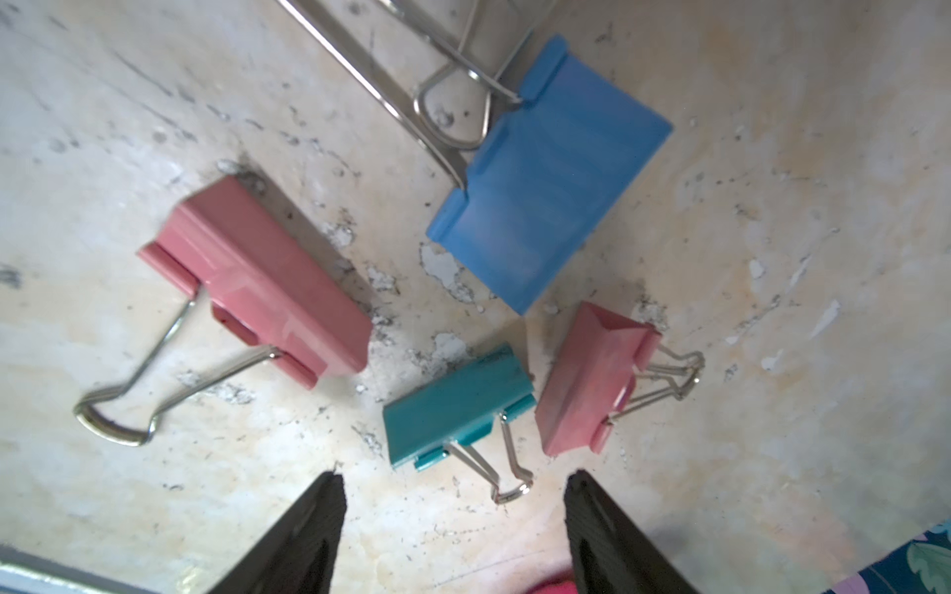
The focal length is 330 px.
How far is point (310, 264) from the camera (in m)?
0.09
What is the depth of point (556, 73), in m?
0.07
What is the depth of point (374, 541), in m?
0.15
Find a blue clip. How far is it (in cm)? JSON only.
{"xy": [566, 151], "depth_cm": 7.7}
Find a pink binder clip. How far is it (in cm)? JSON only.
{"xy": [223, 248], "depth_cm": 6.8}
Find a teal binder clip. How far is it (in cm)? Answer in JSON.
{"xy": [444, 417], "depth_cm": 10.7}
